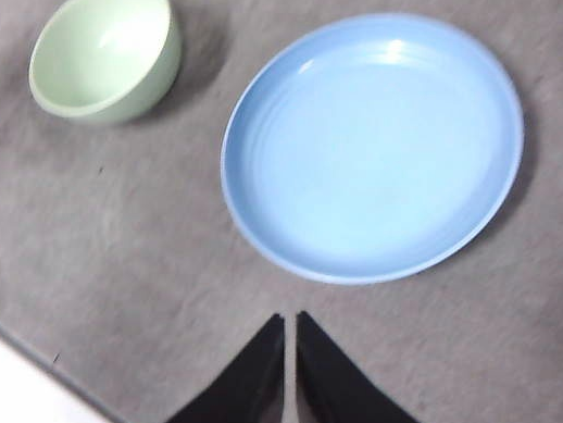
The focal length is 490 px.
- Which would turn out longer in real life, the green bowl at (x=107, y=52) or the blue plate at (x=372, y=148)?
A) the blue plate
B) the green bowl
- A
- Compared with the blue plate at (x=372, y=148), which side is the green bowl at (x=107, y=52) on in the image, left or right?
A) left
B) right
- A
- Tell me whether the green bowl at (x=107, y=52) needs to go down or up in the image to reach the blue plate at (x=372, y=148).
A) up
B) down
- B
